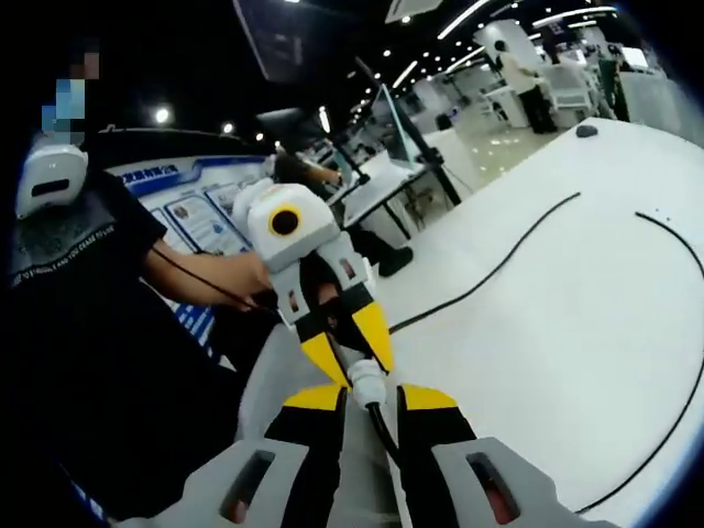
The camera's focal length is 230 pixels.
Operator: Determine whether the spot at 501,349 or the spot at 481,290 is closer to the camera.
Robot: the spot at 501,349
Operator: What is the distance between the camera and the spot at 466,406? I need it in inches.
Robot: 8.9 inches
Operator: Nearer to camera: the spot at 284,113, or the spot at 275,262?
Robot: the spot at 275,262
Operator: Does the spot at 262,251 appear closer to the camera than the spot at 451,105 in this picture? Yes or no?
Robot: yes
